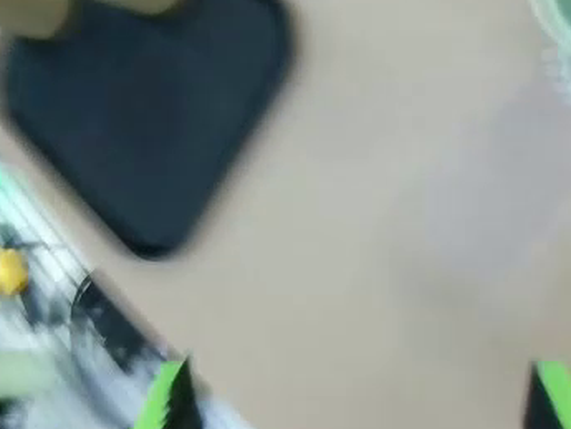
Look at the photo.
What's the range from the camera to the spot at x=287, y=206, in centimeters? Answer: Around 46.9 centimeters
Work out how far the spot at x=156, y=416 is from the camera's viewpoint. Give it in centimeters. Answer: Around 11.9 centimeters
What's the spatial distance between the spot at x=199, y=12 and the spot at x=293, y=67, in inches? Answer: Around 4.3 inches
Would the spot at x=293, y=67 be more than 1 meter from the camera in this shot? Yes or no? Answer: No
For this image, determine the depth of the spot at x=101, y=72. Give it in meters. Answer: Around 0.554 meters
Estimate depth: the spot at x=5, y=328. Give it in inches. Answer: Around 33.5 inches
